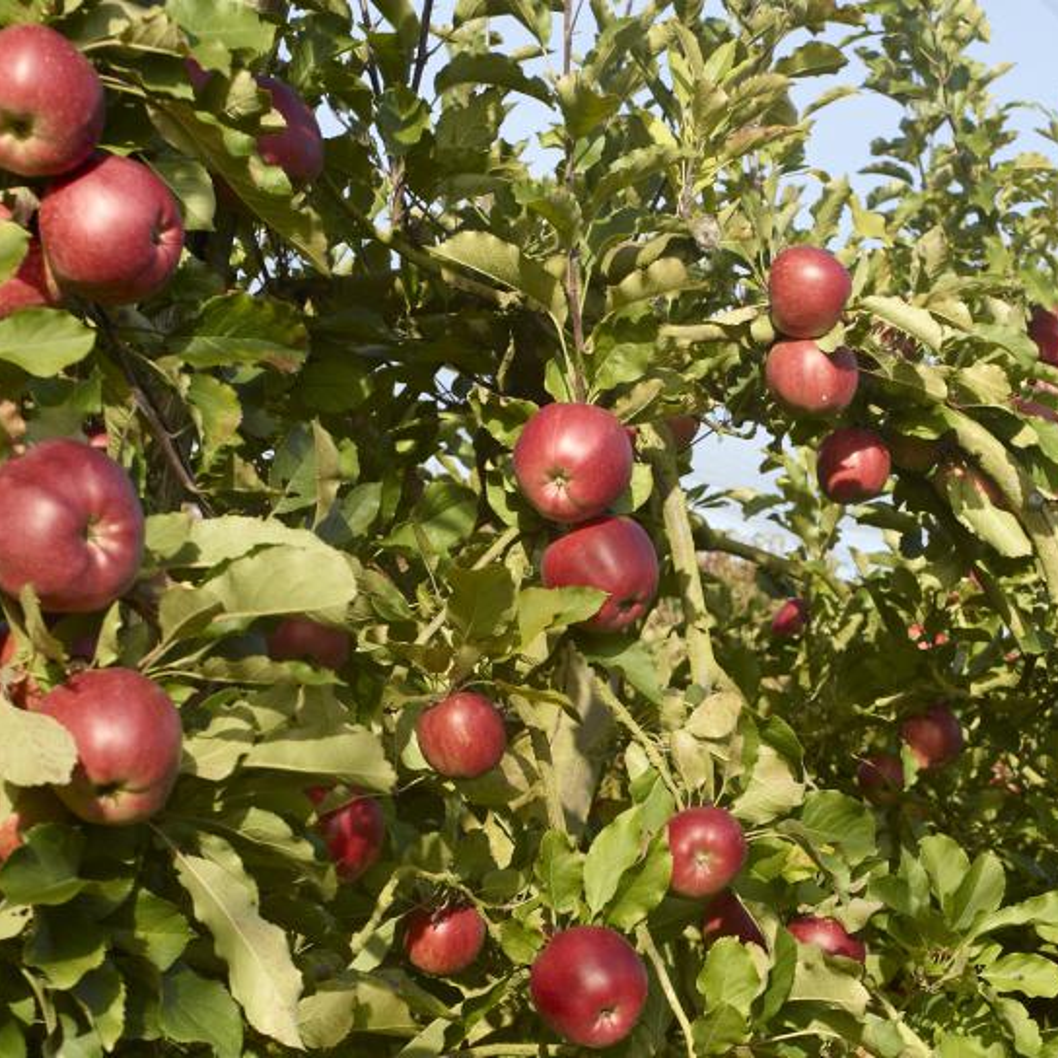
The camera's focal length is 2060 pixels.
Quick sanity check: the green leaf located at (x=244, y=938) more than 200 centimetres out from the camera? No.
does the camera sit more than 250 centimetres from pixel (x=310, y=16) No.
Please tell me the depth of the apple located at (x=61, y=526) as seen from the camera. About 83.7 centimetres.
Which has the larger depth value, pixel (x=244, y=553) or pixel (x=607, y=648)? Pixel (x=607, y=648).
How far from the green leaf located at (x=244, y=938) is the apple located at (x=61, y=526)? About 19.3 centimetres.
